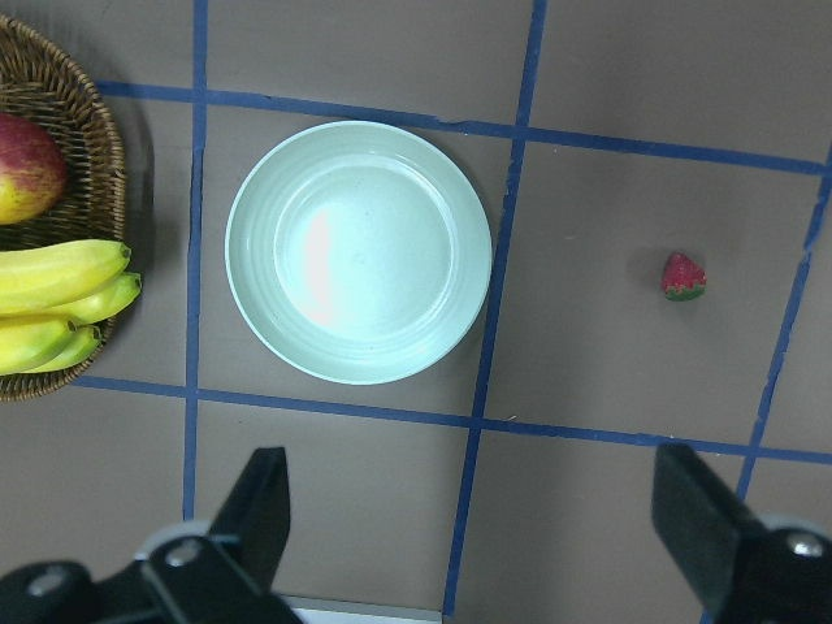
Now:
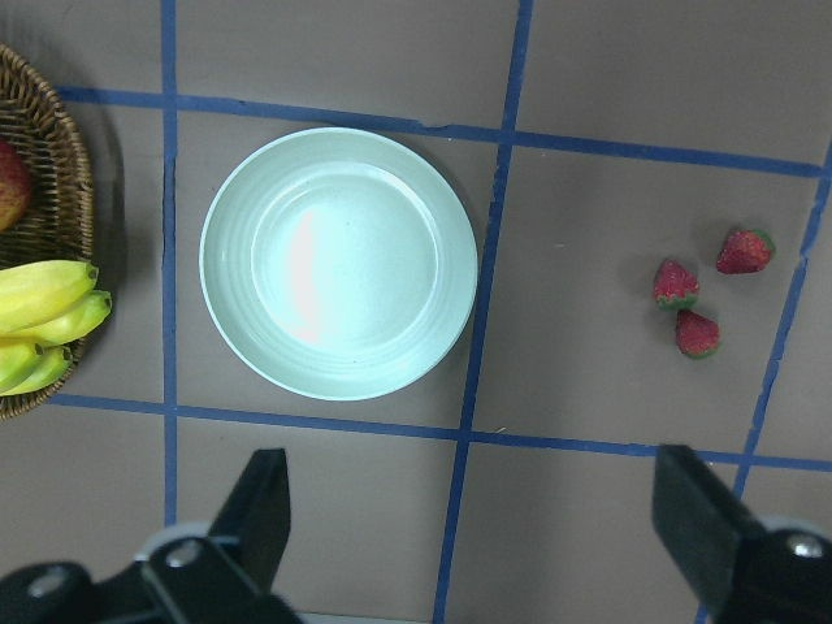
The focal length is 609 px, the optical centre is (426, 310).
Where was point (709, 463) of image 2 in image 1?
[715, 456]
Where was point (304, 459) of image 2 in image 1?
[319, 445]
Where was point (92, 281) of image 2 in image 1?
[125, 260]
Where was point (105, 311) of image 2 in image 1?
[135, 291]
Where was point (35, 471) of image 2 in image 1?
[59, 452]
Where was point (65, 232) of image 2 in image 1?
[97, 217]
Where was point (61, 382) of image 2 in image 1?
[89, 362]
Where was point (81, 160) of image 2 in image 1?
[115, 148]
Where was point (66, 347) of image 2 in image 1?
[96, 327]
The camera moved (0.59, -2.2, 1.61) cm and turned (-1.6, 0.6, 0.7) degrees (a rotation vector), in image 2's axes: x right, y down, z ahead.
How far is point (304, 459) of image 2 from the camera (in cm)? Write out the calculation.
In image 1: (319, 445)
Lens distortion: small
With the camera's turn undone = (319, 445) rotated by (1.6, -0.6, -0.7) degrees = (315, 429)
Shift in y = 429 − 459 = -30 px
Pixels from centre = 429 − 310 = 119 px
Depth = (focal length × move down − pixels from centre × move ahead) ÷ shift = (609 × (-2.2) − 119 × 1.61) ÷ (-30) = (-1339.8 − 191.59) ÷ (-30) = -1531.39 ÷ (-30) = 51.0 cm
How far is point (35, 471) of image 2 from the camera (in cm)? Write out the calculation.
In image 1: (59, 452)
Lens distortion: small
With the camera's turn undone = (59, 452) rotated by (1.6, -0.6, -0.7) degrees = (54, 440)
Shift in y = 440 − 471 = -31 px
Pixels from centre = 440 − 310 = 130 px
Depth = (focal length × move down − pixels from centre × move ahead) ÷ shift = (609 × (-2.2) − 130 × 1.61) ÷ (-31) = (-1339.8 − 209.3) ÷ (-31) = -1549.1 ÷ (-31) = 50.0 cm
